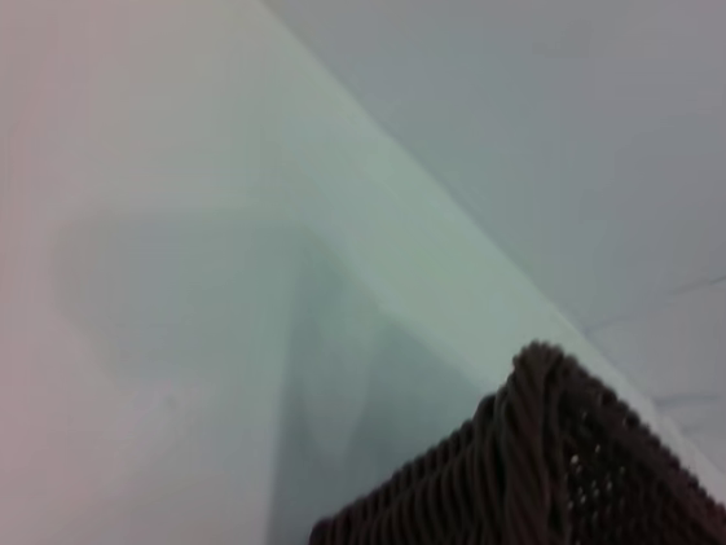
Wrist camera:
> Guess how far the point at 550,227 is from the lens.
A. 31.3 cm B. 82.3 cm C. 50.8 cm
C. 50.8 cm
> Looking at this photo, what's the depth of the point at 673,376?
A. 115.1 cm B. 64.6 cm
B. 64.6 cm
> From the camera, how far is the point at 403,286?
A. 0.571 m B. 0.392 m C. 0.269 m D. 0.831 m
B. 0.392 m
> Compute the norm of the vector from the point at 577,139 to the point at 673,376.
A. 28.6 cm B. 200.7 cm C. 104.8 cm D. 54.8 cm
A. 28.6 cm
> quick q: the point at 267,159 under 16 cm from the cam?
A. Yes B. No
B. No
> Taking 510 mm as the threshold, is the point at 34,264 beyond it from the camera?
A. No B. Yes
A. No
